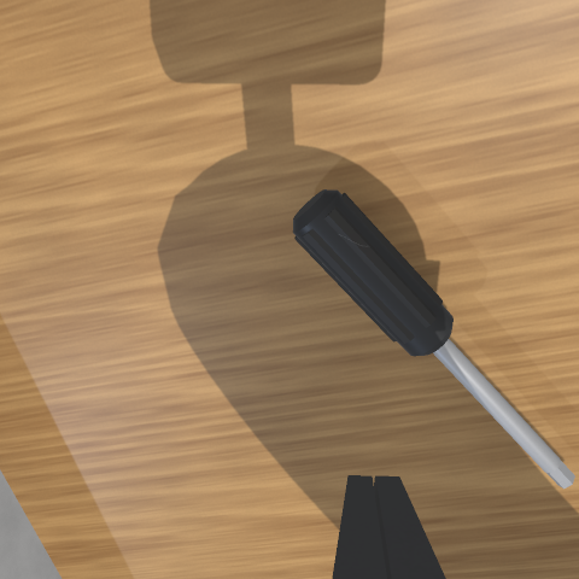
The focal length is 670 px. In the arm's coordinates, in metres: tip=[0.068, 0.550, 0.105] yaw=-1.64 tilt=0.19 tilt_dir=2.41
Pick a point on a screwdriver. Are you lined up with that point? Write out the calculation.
Screwdriver: pixel (404, 306)
Going straight down, the gripper lands at: (390, 284)
Gap right in the picture ≈ 0.005 m
Gap up in the picture ≈ -0.008 m
Picture right, in the arm's axes = (cos(yaw), sin(yaw)) = (cos(-1.64), sin(-1.64)) = (-0.069, -0.998)
Picture up, in the arm's axes = (-sin(yaw), cos(yaw)) = (0.998, -0.069)
Move = gap right × picture right + gap up × picture up = 0.005 × (-0.069, -0.998) + (-0.008) × (0.998, -0.069) = (-0.008, -0.004) m
New position = tip + move = (0.068, 0.550) + (-0.008, -0.004) = (0.060, 0.546) m
Distance to move = √((-0.008)² + (-0.004)²) = 0.009 m
Lined up (within 0.02 m)? 0.009 < 0.02, so yes
